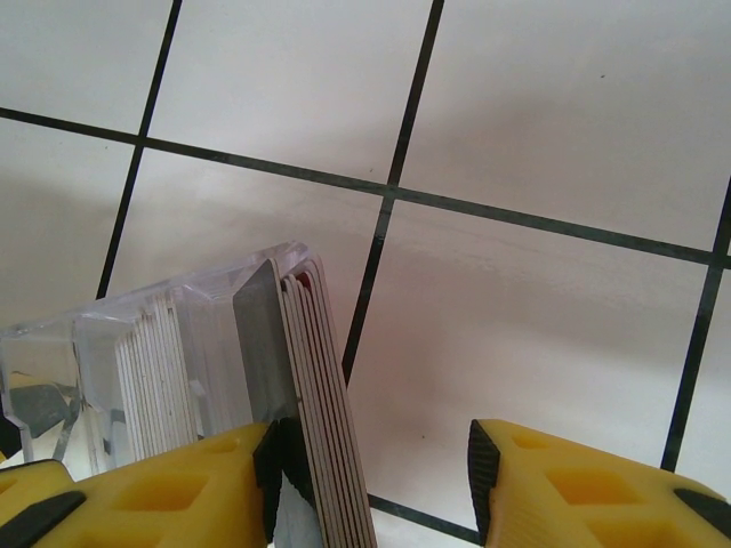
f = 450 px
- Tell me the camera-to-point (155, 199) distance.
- roughly 6.7 inches
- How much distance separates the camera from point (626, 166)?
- roughly 5.4 inches
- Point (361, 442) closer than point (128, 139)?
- yes
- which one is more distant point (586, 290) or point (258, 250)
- point (258, 250)
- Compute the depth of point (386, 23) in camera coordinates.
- roughly 6.1 inches
